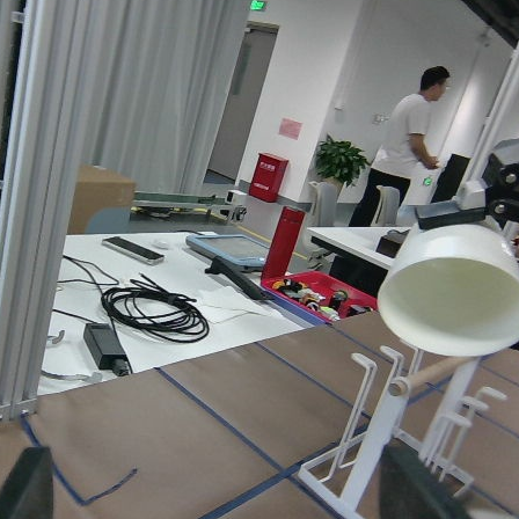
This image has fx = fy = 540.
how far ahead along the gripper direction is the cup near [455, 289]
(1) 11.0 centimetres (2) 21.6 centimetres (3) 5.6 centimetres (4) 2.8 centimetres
(2) 21.6 centimetres
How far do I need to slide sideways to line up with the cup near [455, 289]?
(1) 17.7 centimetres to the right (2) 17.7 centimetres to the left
(1) 17.7 centimetres to the right
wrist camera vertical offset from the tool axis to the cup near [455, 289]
1.5 centimetres up
